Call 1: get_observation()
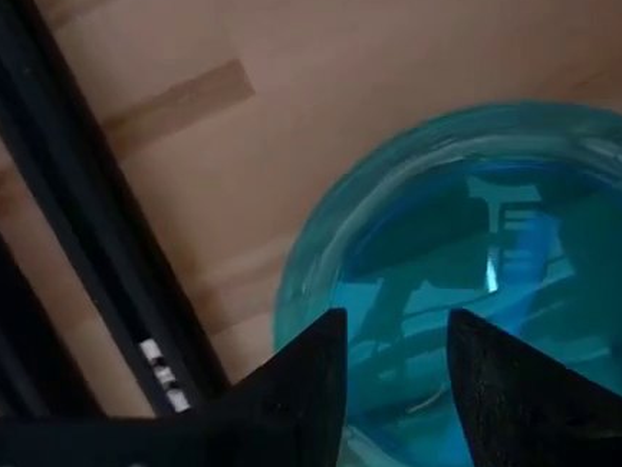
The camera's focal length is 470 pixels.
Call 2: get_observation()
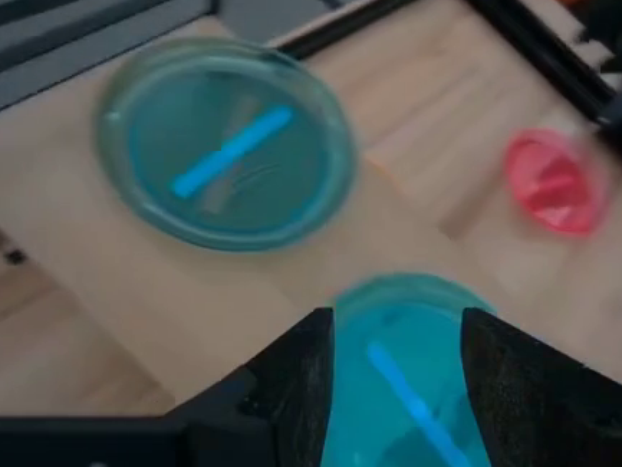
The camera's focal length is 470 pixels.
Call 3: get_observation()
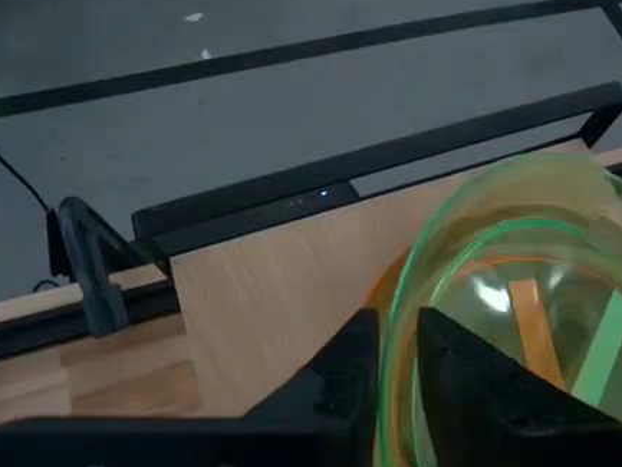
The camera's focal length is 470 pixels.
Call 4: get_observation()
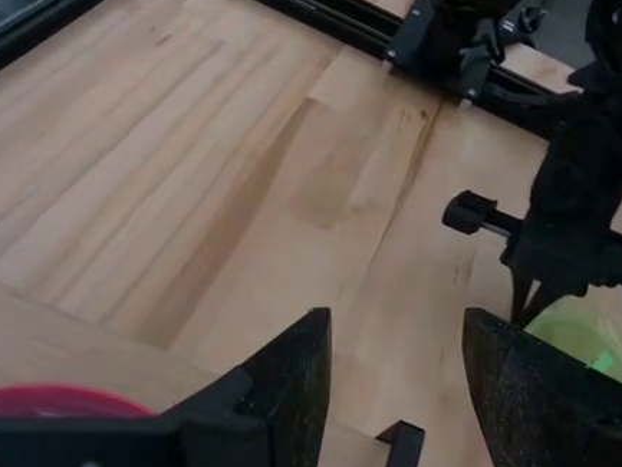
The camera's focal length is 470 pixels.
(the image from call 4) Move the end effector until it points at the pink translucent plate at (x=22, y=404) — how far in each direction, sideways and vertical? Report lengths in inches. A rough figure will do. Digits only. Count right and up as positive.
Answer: (-5, -2)
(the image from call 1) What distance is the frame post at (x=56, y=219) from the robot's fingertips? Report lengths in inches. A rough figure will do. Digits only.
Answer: 5
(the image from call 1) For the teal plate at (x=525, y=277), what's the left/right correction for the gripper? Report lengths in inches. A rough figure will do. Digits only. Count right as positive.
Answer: +2
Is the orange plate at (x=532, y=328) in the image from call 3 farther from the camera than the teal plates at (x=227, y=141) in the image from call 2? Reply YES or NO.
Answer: NO
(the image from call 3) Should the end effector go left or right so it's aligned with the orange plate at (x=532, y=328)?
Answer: right
